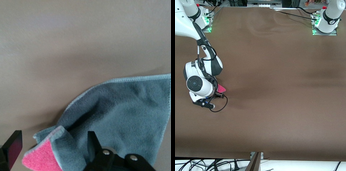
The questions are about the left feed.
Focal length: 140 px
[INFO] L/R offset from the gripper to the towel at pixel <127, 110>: Right 3.9 inches.
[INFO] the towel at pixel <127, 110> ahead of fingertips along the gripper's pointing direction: 1.1 inches.
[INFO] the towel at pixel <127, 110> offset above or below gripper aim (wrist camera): Up 0.9 inches.
